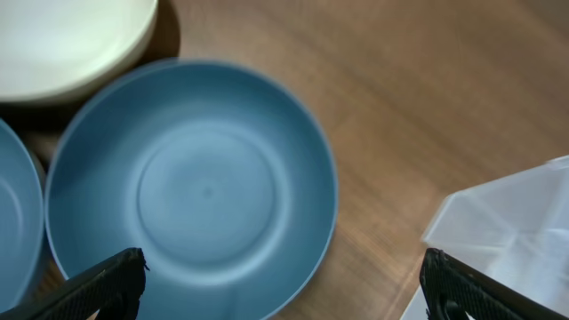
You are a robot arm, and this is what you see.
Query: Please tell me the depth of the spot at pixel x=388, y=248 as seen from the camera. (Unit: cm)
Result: I'd estimate 26.7 cm.
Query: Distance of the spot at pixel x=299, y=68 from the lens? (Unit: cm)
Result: About 29.9 cm.
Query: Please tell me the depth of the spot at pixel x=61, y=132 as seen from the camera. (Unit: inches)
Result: 9.7 in or so.
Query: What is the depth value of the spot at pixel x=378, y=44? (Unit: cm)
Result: It's roughly 32.3 cm from the lens.
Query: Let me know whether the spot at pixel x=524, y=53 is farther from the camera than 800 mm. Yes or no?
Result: no
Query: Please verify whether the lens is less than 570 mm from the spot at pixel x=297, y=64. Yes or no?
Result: yes
